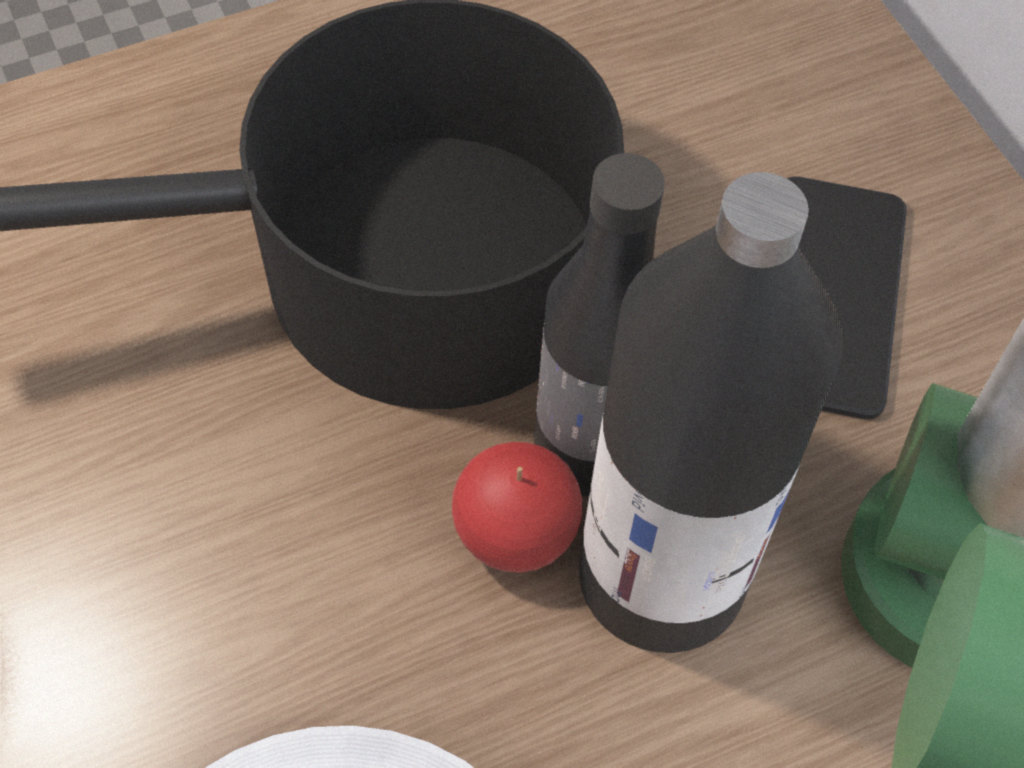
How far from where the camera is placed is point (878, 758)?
0.749 metres

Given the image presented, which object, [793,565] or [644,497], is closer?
[644,497]

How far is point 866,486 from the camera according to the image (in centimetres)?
82.7

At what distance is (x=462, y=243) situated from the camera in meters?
0.897

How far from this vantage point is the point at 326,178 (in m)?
0.919

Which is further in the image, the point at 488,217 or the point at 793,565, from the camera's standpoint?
the point at 488,217

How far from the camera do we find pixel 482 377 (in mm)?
820

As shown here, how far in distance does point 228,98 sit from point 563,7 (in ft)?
0.747

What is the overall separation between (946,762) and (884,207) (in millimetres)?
526

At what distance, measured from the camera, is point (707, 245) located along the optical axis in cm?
55.4

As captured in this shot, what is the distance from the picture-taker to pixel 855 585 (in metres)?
0.773

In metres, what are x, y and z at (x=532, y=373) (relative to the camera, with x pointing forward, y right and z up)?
(0.844, 0.011, 0.006)

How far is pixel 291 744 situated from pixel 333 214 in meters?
0.326

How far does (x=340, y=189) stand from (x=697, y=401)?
15.88 inches

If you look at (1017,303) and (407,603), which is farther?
(1017,303)

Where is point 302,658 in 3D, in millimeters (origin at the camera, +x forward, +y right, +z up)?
(766, -105, -138)

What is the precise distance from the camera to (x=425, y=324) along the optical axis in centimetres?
76.6
